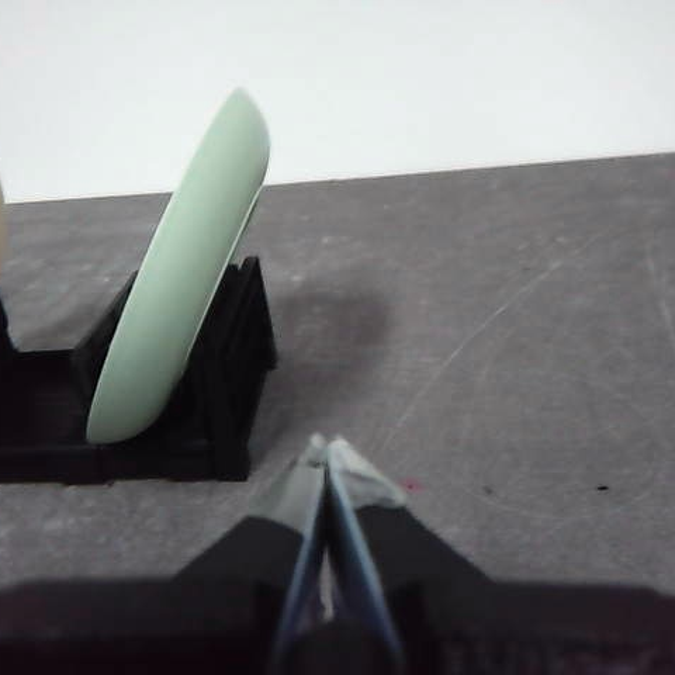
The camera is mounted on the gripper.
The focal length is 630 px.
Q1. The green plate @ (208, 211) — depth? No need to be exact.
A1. 26 cm

